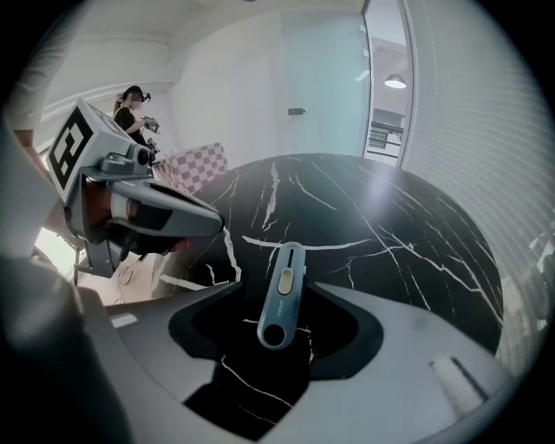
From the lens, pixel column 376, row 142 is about 1.59 metres away.
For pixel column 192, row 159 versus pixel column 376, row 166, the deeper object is pixel column 192, row 159.
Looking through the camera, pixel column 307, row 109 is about 1.23 metres away.
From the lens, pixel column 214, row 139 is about 1.77 metres away.
